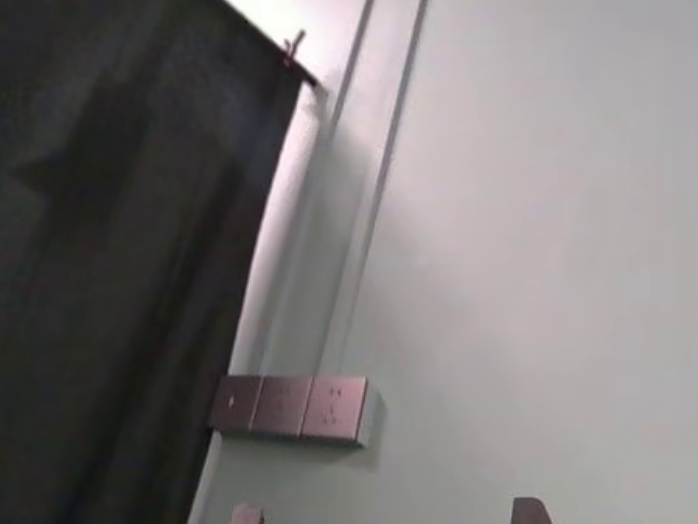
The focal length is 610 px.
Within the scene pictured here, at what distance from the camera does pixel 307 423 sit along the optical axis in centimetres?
82.8

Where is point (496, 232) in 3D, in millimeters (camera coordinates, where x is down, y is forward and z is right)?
(-42, 891, 213)

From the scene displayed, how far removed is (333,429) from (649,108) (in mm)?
627

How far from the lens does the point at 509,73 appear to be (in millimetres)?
1031

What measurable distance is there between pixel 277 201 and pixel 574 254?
1.839ft

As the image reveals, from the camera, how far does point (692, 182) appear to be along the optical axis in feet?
2.577

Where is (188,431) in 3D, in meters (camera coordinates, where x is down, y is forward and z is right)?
(0.255, 0.904, -0.241)

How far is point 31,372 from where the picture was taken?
786 millimetres

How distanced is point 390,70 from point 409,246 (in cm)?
41.0

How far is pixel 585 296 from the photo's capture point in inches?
30.72

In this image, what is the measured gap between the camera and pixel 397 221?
0.992m

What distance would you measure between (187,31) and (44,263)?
472mm

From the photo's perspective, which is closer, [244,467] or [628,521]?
[628,521]

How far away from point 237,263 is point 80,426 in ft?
1.223

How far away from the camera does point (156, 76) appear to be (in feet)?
3.239

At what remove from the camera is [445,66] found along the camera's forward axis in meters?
1.118

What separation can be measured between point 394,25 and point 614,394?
0.856 metres

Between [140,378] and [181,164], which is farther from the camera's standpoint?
[181,164]

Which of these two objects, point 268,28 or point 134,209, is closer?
point 134,209

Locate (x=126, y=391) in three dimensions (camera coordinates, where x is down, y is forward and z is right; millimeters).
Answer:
(187, 871, -321)

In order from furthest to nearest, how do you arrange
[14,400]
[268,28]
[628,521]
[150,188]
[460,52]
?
[268,28] > [460,52] > [150,188] > [14,400] > [628,521]

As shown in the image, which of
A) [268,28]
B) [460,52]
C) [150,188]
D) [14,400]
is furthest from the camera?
[268,28]

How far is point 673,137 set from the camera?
82.9 centimetres
